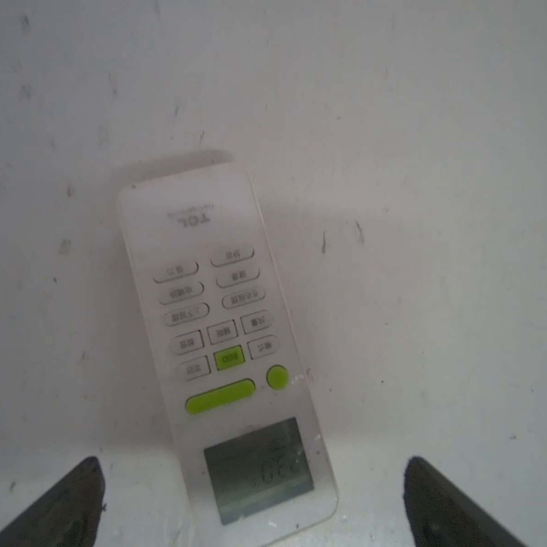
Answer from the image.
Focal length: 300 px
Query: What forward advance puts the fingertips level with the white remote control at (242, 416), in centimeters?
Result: 2.5cm.
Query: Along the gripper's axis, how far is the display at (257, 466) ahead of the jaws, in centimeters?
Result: 1.6cm.
